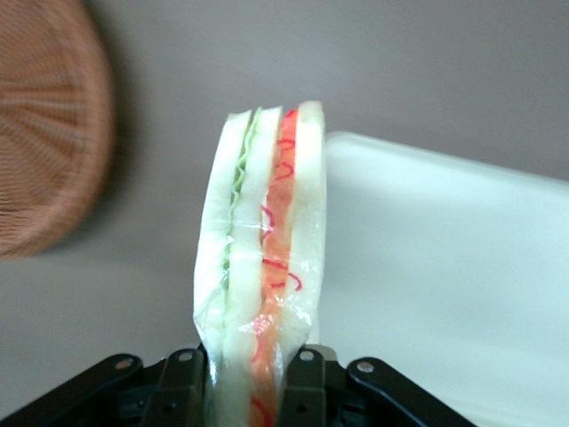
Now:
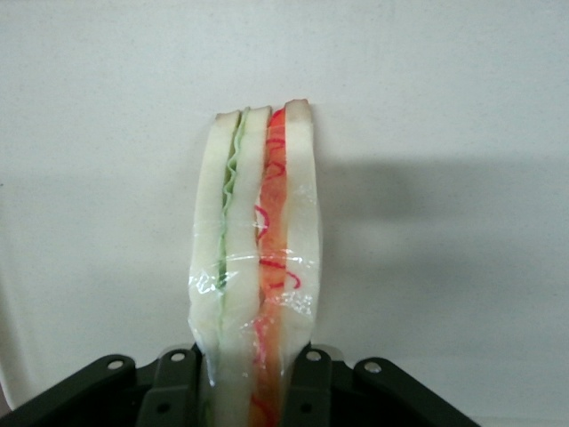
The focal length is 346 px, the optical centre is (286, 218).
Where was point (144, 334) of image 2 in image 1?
[356, 330]
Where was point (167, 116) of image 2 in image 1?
[424, 222]
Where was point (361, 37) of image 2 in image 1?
[539, 212]
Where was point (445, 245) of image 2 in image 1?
[545, 321]
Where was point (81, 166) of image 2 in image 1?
[364, 234]
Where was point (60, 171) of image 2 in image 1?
[351, 233]
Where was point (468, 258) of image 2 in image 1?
[554, 330]
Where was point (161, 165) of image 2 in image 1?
[409, 245]
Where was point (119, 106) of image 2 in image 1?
[401, 210]
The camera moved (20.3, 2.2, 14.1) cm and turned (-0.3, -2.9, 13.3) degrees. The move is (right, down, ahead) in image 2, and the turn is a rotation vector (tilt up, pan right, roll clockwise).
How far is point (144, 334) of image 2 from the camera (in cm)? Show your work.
Match in image 1: (356, 330)
Lens distortion: small
With the camera's turn undone = (356, 330) rotated by (0.3, 2.9, -13.3) degrees = (398, 308)
Shift in x = 398 − 144 = 254 px
Pixels from centre = 398 − 286 = 112 px
Depth = (focal length × move right − pixels from centre × move ahead) ÷ shift = (346 × 20.3 − 112 × 14.1) ÷ 254 = (7023.8 − 1579.2) ÷ 254 = 5444.6 ÷ 254 = 21.4 cm
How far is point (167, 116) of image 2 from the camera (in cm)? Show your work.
Match in image 1: (424, 222)
Lens distortion: small
With the camera's turn undone = (424, 222) rotated by (0.3, 2.9, -13.3) degrees = (442, 186)
Shift in x = 442 − 167 = 275 px
Pixels from centre = 442 − 286 = 156 px
Depth = (focal length × move right − pixels from centre × move ahead) ÷ shift = (346 × 20.3 − 156 × 14.1) ÷ 275 = (7023.8 − 2199.6) ÷ 275 = 4824.2 ÷ 275 = 17.5 cm
